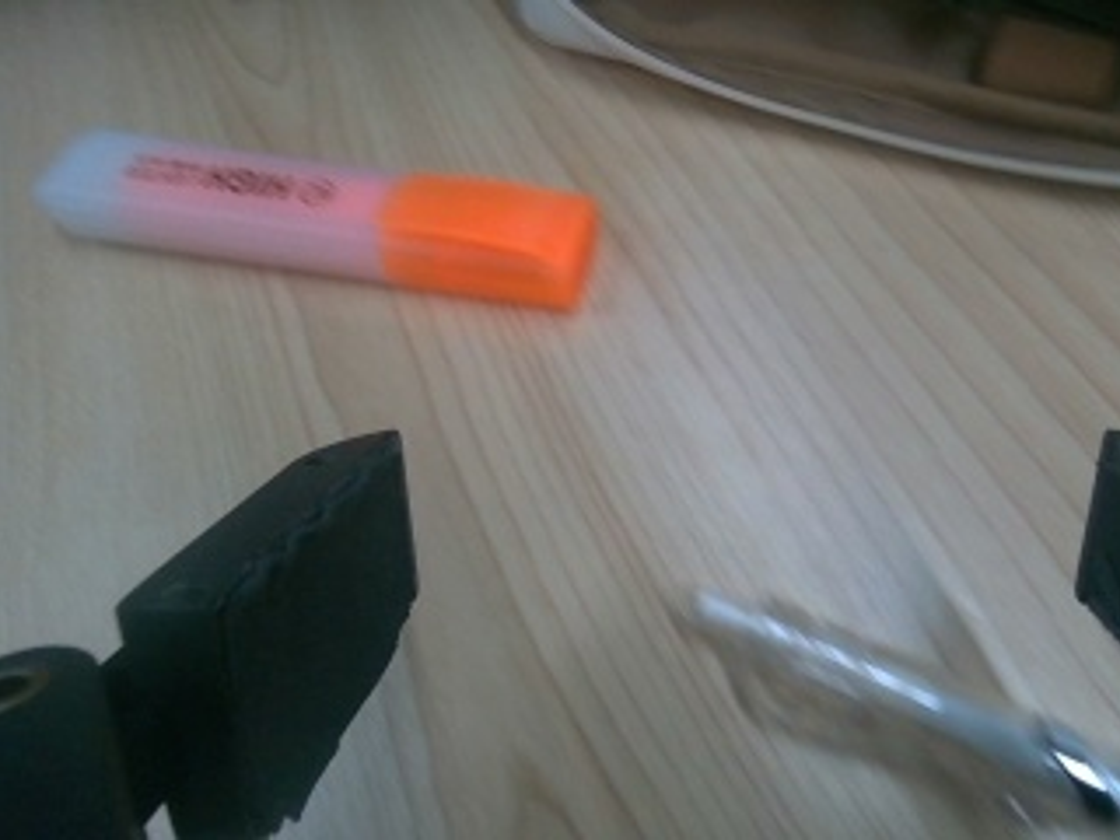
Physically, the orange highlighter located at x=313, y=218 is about 11.7 centimetres in length.
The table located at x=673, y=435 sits 14.1 centimetres from the camera.
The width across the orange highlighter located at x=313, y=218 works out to 2.2 centimetres.
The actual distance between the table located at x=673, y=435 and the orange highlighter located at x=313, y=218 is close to 8.4 centimetres.
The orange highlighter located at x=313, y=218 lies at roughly 15.1 centimetres from the camera.
